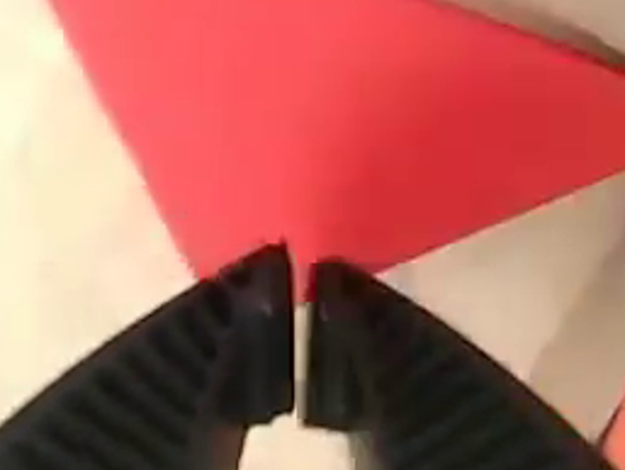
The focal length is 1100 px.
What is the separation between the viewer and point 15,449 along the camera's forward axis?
0.316ft

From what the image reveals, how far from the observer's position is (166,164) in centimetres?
13.9

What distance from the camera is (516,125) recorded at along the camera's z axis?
13.5 cm

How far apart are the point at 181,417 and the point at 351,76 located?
0.050m

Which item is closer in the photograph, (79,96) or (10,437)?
(10,437)

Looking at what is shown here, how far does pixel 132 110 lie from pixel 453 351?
0.052 meters

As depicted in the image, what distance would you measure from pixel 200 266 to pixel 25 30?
0.123 ft

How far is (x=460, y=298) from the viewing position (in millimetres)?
152

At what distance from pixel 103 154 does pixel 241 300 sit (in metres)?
0.038

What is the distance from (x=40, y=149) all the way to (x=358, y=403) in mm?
59

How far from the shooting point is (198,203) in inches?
5.55

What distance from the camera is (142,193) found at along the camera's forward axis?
14.6 cm

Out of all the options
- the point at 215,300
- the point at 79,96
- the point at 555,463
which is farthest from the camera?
the point at 79,96

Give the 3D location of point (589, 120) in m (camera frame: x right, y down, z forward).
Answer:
(0.034, -0.014, 0.134)

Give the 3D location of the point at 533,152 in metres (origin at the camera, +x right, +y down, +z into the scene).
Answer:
(0.027, -0.010, 0.136)

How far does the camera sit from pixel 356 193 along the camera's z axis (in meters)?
0.139

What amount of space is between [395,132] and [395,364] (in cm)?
3.5

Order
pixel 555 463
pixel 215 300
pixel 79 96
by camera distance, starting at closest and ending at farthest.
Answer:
pixel 555 463 → pixel 215 300 → pixel 79 96

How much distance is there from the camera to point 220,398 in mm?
106

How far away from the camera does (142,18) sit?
0.432 feet

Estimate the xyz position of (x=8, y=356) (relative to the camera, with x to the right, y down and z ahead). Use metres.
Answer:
(-0.042, 0.016, 0.157)

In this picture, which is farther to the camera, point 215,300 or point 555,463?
point 215,300

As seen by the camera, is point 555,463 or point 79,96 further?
point 79,96
